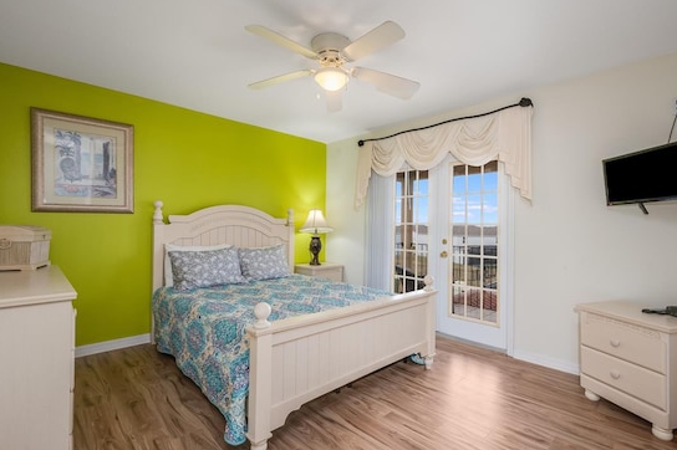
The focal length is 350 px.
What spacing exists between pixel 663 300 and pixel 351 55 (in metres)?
2.71

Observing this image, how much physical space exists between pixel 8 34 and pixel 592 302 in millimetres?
4450

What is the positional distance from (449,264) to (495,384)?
138cm

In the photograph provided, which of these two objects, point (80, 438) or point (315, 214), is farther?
point (315, 214)

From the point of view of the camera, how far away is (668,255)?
2.29 m

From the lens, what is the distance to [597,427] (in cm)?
200

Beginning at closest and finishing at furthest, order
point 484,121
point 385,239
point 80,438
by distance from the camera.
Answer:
point 80,438 < point 484,121 < point 385,239

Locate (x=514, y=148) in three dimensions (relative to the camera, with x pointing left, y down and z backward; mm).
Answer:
(-1607, -693, -3057)

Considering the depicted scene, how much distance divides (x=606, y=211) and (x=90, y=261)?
4.40m

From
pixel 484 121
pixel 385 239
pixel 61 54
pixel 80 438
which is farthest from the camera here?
pixel 385 239

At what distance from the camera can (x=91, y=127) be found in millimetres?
3270

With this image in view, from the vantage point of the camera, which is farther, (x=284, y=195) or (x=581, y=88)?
(x=284, y=195)

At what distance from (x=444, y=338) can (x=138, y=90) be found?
3.91 m

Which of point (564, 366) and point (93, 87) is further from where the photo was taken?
point (93, 87)

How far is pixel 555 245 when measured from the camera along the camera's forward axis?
2.87 m

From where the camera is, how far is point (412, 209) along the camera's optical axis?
4.09 metres

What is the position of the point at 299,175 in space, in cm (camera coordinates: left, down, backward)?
(51, -67, -480)

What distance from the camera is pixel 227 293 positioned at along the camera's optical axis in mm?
2960

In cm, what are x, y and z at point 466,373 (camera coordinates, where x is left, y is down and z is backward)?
(-107, 123, -278)

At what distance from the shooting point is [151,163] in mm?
3594

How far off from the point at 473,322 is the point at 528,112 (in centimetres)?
209

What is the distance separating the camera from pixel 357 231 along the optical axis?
15.3ft

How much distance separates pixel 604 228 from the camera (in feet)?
8.53
